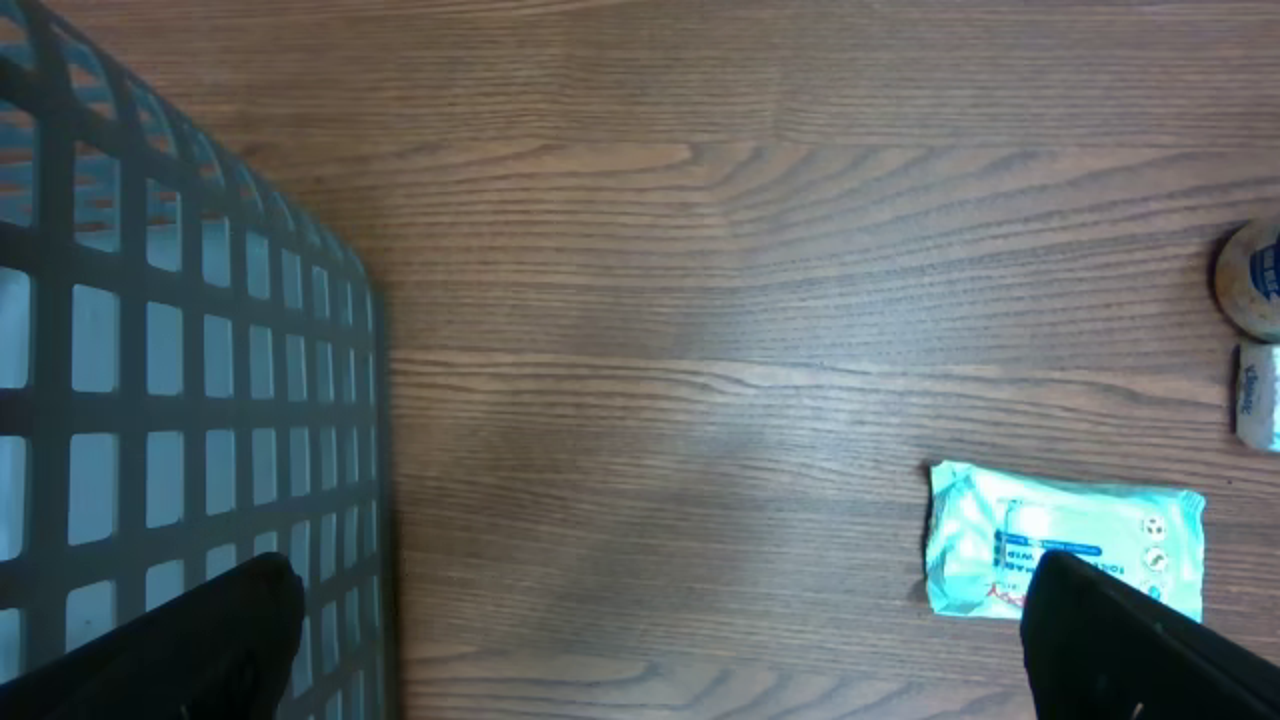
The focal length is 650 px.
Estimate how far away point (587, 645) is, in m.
0.35
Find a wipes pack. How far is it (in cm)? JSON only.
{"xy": [1011, 517], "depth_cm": 31.1}
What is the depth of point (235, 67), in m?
0.39
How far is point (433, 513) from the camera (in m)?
0.36
